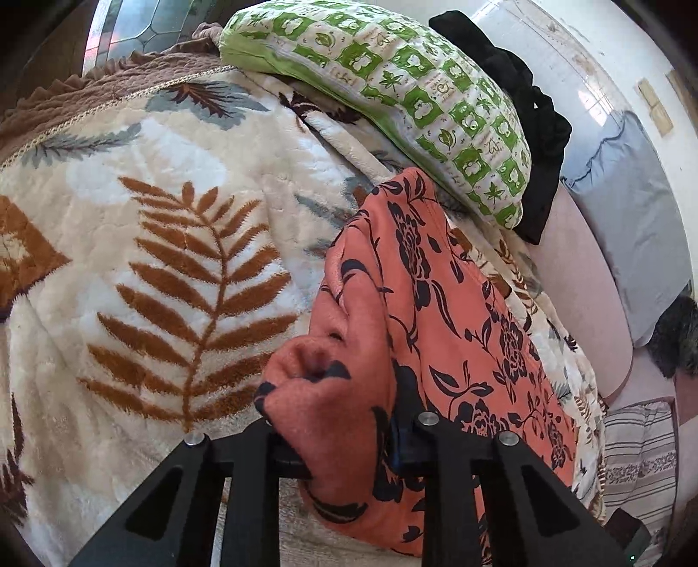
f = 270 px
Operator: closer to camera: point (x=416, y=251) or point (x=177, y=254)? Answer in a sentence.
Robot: Of point (x=416, y=251) and point (x=177, y=254), nearest the camera position is point (x=177, y=254).
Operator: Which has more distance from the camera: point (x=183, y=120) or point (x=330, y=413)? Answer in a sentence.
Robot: From the camera's viewpoint, the farther of point (x=330, y=413) and point (x=183, y=120) is point (x=183, y=120).
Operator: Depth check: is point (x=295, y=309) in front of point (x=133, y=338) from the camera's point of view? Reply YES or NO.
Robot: NO
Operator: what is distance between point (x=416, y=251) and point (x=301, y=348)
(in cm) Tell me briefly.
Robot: Straight-line distance, point (x=416, y=251) to point (x=301, y=348): 14.6 cm.
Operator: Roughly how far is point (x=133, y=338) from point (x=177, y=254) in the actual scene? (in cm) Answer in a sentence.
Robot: The Euclidean distance from point (x=133, y=338) to point (x=177, y=254) measures 5.4 cm.
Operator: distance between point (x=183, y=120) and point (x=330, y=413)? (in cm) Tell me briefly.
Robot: Straight-line distance, point (x=183, y=120) to point (x=330, y=413): 26.7 cm.
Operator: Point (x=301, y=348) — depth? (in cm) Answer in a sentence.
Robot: The estimated depth of point (x=301, y=348) from the camera is 8.8 cm.
